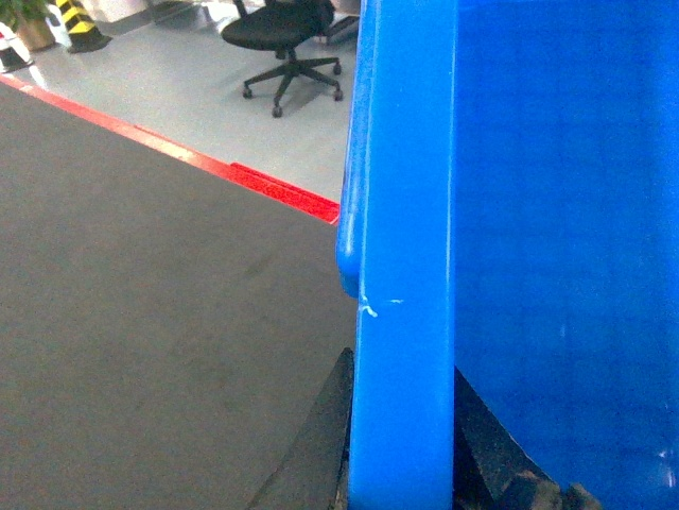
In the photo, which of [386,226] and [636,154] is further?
[636,154]

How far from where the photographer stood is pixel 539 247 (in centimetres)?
22.3

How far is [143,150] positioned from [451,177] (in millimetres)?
789

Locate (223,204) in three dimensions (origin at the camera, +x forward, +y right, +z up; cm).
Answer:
(59.5, -17.5, 8.5)

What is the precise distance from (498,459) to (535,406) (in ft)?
0.525

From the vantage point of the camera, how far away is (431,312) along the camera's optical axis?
0.218ft

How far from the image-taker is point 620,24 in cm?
23.1

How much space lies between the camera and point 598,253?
0.719ft

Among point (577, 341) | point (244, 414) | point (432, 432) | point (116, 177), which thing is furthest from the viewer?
point (116, 177)

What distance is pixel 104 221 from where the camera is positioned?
60.7 cm

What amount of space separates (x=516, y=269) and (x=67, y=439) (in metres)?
0.385

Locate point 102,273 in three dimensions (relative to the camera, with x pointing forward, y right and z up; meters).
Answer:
(0.524, -0.302, -0.010)

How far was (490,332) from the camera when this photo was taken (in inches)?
8.67

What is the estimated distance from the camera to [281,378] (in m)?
0.387

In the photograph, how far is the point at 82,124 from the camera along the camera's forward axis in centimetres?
82.9

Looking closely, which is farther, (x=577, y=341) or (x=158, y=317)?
(x=158, y=317)

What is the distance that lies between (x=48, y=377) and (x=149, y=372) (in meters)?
0.102
